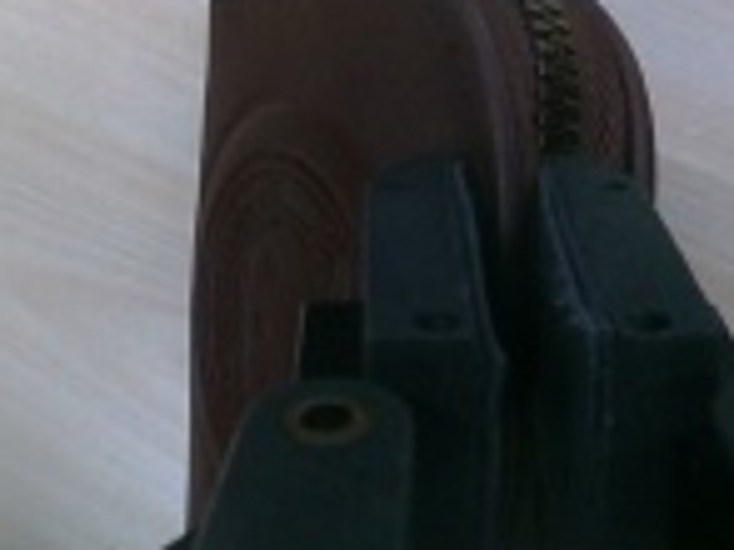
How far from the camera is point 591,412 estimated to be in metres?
0.079

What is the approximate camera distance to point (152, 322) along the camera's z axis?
230 millimetres

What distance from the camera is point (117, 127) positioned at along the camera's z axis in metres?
0.223

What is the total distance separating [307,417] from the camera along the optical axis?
0.074 meters

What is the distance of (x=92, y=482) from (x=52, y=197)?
0.062 meters

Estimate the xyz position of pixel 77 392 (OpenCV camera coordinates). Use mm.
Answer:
(-62, 24, 237)

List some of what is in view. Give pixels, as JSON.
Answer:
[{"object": "zipper", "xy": [556, 72]}, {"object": "round brown zip pouch", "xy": [342, 127]}]

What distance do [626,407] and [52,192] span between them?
6.88 inches

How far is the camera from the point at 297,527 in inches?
2.49

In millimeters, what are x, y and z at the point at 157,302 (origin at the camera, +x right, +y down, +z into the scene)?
(-44, 5, 229)

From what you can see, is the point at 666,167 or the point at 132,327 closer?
the point at 666,167

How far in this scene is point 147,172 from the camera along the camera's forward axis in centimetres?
22.4

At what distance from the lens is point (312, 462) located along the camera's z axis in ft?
0.225

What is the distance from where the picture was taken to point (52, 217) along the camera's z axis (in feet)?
0.753

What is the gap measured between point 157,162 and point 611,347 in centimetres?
16.1
